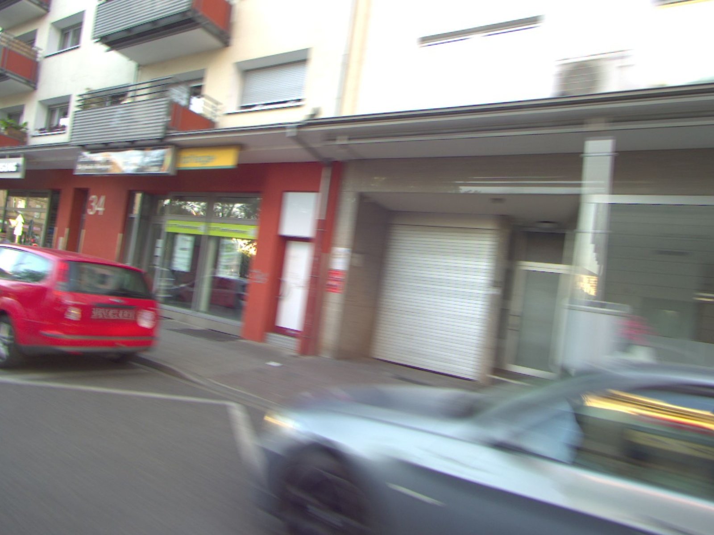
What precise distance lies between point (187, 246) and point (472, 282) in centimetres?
708

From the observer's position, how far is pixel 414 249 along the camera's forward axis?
31.9ft

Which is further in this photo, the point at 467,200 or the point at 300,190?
the point at 300,190

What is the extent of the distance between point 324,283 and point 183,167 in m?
4.16

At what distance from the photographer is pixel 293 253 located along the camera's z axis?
9.61 m

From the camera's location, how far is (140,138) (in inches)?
387

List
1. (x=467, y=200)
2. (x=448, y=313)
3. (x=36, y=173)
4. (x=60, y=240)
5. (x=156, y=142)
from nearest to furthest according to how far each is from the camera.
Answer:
(x=467, y=200), (x=448, y=313), (x=156, y=142), (x=60, y=240), (x=36, y=173)

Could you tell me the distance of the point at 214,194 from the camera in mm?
10765

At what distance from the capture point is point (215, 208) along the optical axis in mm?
10680

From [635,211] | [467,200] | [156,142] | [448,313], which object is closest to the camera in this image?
[635,211]

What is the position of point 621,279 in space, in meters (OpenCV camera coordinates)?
(6.45, 0.29, 10.79)

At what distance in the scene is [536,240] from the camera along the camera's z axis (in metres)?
9.49

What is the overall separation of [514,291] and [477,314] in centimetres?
128

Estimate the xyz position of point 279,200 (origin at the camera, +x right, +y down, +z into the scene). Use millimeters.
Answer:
(-1668, -1383, 9518)

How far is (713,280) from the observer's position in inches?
496

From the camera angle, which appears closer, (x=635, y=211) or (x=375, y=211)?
(x=635, y=211)

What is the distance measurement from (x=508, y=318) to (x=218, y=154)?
7024 millimetres

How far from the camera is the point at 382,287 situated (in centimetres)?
991

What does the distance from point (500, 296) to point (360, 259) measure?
115 inches

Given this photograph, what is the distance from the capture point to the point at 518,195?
7202 mm

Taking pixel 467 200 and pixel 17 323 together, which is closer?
pixel 17 323

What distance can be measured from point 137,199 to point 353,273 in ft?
25.0

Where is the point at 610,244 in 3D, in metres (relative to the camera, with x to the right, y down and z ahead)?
(5.53, -0.48, 9.68)
